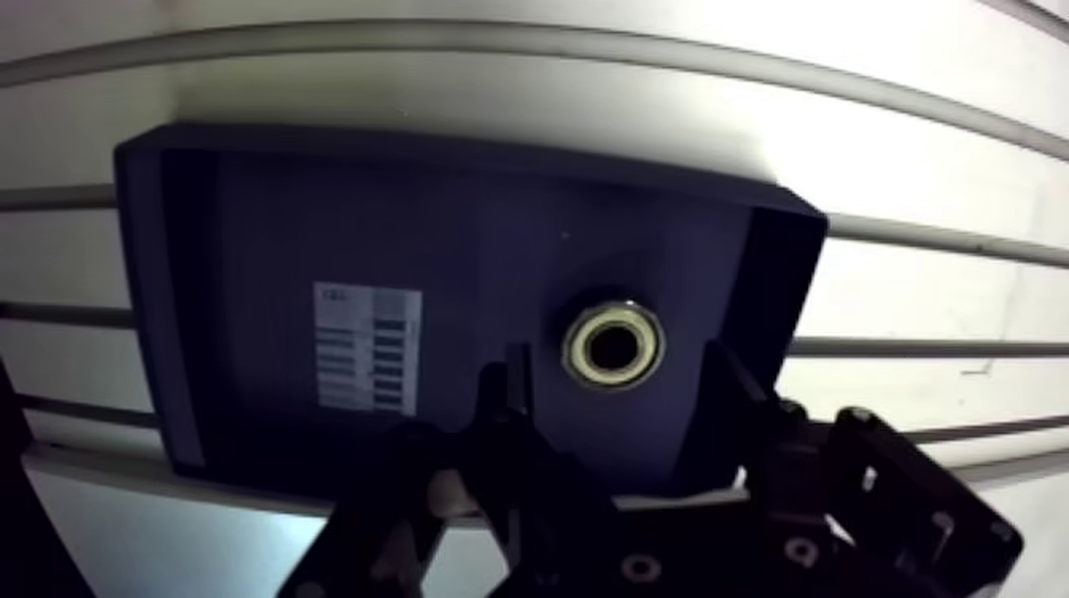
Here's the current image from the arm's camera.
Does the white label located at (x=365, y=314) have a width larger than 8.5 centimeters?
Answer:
no
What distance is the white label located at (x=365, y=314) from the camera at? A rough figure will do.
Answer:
roughly 20 centimeters
